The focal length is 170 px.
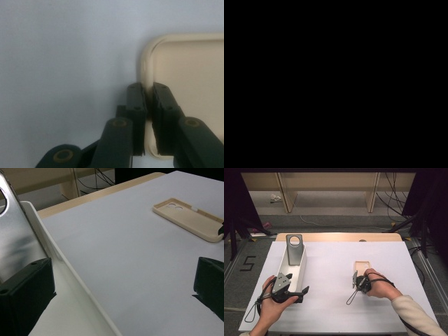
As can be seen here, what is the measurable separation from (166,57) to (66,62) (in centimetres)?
5.9

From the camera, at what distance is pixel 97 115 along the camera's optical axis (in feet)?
0.369

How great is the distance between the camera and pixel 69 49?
10.2 centimetres

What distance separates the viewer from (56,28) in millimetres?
99

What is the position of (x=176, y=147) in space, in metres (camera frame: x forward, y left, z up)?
(0.063, -0.026, -0.025)

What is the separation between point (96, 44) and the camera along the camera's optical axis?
10.3 centimetres

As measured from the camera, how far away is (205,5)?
10.2 centimetres

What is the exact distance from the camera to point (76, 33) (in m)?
0.100

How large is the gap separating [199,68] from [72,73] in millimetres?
85

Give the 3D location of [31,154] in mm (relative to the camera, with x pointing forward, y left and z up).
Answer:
(114, 52, -46)

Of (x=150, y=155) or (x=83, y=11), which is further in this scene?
(x=150, y=155)

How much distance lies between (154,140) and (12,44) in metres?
0.103

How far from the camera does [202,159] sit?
1.73 inches

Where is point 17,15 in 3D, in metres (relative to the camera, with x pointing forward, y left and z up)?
(0.096, 0.050, 0.037)

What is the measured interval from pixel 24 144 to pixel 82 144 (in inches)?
1.41

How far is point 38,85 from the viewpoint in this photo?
10.5cm

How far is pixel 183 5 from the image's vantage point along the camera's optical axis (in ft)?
0.333

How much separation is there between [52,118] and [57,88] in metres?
0.020

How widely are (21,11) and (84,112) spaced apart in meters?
0.067
